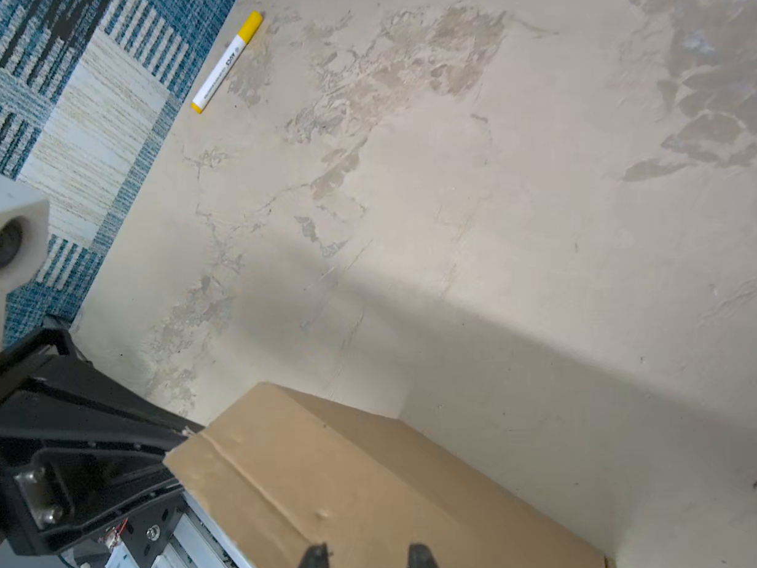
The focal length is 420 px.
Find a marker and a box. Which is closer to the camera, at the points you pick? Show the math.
Marker: pixel (248, 29), depth ≈ 52.5 cm
Box: pixel (302, 472), depth ≈ 14.8 cm
Comparison: 14.8 < 52.5
Answer: box
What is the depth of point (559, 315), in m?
0.277
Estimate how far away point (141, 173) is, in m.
0.635
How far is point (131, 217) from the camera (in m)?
0.568
